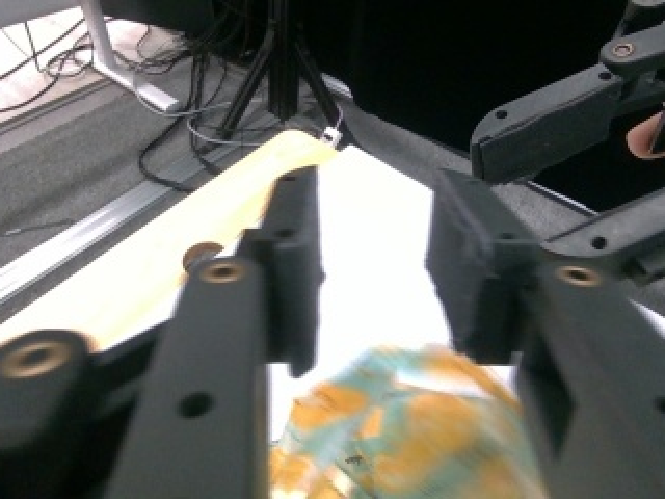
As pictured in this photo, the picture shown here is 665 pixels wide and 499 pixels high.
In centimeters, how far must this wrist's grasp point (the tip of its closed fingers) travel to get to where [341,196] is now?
44.6

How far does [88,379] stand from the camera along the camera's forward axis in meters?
0.065

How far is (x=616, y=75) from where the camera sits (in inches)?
5.01

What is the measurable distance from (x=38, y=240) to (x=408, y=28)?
1.173 m

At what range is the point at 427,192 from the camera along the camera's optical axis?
570 millimetres

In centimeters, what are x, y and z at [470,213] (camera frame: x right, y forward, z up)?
(2.9, 9.2, 0.8)

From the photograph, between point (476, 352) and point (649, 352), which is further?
point (476, 352)

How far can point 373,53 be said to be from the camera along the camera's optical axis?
4.571 ft

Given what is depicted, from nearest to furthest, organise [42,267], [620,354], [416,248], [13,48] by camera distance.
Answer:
1. [620,354]
2. [416,248]
3. [42,267]
4. [13,48]

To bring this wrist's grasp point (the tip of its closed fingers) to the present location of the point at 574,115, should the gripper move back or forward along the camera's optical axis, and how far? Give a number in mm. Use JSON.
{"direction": "forward", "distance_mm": 24}

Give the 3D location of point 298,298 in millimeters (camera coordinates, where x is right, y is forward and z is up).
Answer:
(-7, 88, -9)

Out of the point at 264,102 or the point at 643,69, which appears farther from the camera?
the point at 264,102

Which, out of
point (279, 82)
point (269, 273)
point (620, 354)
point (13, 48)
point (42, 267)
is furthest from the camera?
point (13, 48)

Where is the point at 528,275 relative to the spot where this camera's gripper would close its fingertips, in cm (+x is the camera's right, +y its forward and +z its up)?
(2.8, -2.7, -0.9)

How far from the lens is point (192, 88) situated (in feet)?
5.754

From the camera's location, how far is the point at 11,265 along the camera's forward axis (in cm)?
114.8

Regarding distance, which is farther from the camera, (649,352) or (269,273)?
(269,273)

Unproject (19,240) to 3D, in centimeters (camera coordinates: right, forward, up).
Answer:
(-83.0, 121.2, 2.5)

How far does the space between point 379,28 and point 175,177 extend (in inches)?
30.45

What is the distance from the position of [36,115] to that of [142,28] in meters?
0.707

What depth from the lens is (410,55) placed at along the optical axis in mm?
1316

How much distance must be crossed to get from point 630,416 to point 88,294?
48.3 centimetres

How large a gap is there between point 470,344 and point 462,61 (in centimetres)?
130.3

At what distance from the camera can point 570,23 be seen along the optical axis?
1.030m

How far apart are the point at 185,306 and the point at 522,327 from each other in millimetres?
60

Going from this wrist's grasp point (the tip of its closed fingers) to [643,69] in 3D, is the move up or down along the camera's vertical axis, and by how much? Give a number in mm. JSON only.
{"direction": "up", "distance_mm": 47}

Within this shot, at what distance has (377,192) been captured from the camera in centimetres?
56.2
